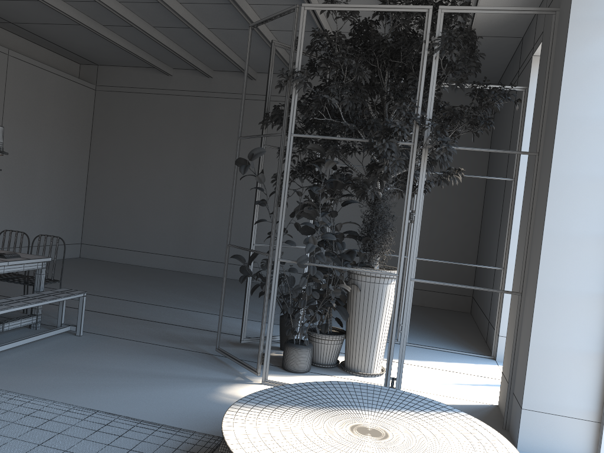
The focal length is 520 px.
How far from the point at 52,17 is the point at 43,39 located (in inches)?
65.3

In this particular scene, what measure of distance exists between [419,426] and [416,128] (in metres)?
2.39

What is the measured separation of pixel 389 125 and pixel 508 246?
10.1 feet

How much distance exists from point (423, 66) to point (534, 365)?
2.51 meters

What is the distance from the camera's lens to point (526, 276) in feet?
13.8

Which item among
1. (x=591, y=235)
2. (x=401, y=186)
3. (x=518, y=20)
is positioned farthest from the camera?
(x=518, y=20)

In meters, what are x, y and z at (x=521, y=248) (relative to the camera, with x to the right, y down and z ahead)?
(1.93, 0.19, 4.60)

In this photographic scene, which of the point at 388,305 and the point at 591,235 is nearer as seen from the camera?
the point at 591,235

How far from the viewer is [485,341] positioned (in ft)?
24.8

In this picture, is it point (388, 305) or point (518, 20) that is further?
point (518, 20)

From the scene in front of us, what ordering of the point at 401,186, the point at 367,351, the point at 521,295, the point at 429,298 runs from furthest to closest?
1. the point at 429,298
2. the point at 401,186
3. the point at 367,351
4. the point at 521,295

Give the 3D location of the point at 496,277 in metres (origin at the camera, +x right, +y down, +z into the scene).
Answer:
(2.68, 0.70, 7.22)

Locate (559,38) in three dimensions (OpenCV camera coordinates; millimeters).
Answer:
(1985, -1453, 4032)

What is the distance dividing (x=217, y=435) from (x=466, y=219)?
7483 mm

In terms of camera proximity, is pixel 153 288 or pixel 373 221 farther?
pixel 153 288

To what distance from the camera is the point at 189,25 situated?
7900 mm

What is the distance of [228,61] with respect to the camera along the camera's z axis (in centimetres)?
1017

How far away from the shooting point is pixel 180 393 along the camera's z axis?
4.28 meters

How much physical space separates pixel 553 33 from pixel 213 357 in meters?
4.26

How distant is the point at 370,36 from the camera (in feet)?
18.9

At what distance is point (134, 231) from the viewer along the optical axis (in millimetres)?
11489

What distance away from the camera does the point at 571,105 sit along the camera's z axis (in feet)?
12.4

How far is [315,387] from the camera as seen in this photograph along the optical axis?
3.68 metres
